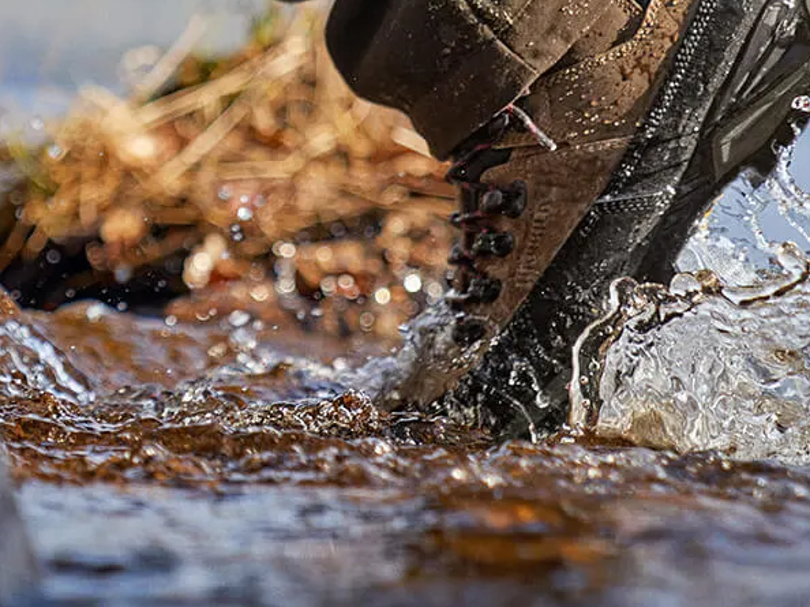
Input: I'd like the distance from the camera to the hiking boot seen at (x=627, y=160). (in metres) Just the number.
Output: 1.241
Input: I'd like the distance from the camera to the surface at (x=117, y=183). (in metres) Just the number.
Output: 2.164
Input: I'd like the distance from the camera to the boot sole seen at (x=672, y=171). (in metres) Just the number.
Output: 1.245
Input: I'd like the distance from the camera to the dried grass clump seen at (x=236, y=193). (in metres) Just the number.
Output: 2.152
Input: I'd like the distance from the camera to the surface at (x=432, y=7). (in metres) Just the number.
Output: 1.211
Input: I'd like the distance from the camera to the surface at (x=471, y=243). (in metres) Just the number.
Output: 1.293
